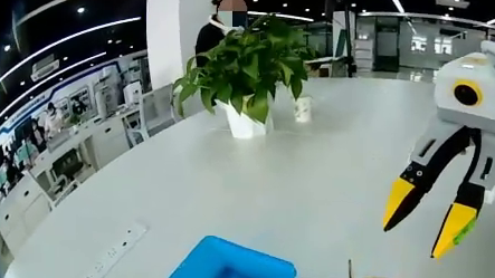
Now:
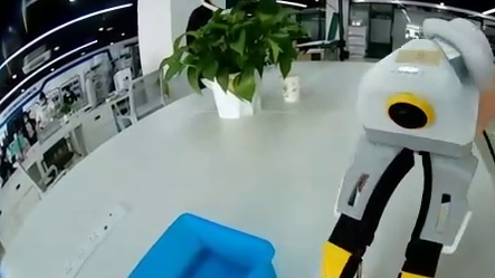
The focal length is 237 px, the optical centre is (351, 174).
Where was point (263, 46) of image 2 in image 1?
[274, 68]
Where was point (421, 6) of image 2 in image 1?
[426, 17]
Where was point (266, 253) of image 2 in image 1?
[288, 274]
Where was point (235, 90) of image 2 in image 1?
[248, 112]
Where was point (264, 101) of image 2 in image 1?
[276, 121]
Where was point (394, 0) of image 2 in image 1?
[400, 13]
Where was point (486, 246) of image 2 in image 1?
[490, 261]
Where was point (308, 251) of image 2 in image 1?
[326, 270]
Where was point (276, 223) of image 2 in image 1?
[294, 244]
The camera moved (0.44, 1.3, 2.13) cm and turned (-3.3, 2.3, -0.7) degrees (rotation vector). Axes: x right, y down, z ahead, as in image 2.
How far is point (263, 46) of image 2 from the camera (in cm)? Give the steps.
In image 1: (274, 68)
Lens distortion: too large to triangulate
Depth ≈ 46.5 cm
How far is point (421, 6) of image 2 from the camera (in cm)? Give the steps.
In image 1: (426, 17)
Lens distortion: too large to triangulate
Depth ≈ 449.8 cm
